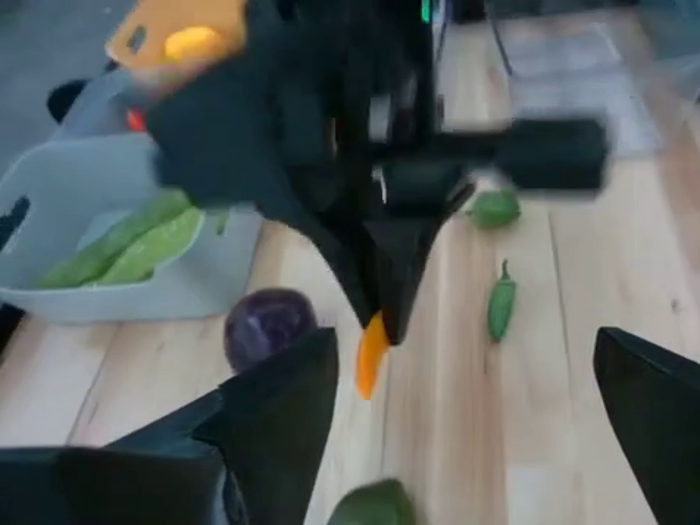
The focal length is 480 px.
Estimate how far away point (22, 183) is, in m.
0.393
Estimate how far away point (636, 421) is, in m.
0.089
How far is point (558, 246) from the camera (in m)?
0.369
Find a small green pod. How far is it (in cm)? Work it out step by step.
Pixel: (503, 288)
Edge pixels: (494, 341), (507, 267)
Apparent size = √((507 - 494)² + (341 - 267)²) = 75 px
Physical size ≈ 5.6 cm
Depth = focal length × physical size / apparent size = 480 × 5.6 / 75 = 35.8 cm
